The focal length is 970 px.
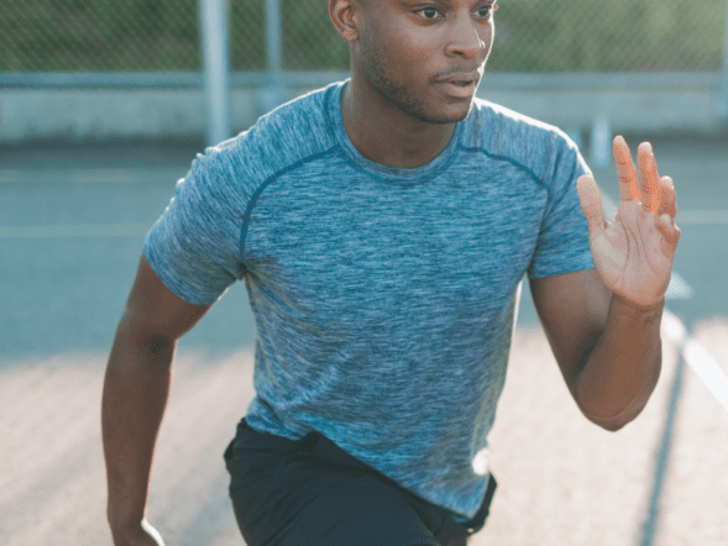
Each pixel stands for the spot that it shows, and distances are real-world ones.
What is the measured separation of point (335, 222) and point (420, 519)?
27.0 inches

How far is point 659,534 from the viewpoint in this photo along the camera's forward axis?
10.7 ft

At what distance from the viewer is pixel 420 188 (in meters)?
2.00

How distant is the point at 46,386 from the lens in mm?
4651

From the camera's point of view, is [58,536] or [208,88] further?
[208,88]

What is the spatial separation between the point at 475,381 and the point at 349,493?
14.5 inches

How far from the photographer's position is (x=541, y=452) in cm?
390

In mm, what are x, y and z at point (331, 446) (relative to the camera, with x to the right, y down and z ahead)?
(-69, 377, 2103)

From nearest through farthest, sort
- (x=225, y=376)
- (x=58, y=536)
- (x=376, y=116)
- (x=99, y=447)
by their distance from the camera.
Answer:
(x=376, y=116) < (x=58, y=536) < (x=99, y=447) < (x=225, y=376)

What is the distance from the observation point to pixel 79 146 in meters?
10.5

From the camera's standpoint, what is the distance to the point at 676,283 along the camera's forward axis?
5926 millimetres

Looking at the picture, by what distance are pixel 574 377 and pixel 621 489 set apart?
5.84 feet

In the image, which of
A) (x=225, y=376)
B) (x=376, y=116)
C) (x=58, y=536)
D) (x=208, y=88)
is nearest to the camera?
(x=376, y=116)

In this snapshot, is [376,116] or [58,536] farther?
[58,536]

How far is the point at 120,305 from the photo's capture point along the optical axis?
226 inches

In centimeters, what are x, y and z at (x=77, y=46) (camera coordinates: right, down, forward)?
(-320, -254, 1133)

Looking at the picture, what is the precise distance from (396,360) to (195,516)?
5.75ft

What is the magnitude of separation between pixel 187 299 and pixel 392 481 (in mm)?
591

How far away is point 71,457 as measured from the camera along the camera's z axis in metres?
3.95

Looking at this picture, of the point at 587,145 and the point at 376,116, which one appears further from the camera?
the point at 587,145

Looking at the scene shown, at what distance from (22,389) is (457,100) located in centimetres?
336

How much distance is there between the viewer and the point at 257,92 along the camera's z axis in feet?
34.6

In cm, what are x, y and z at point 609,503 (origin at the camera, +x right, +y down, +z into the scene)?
(90, 85, 347)
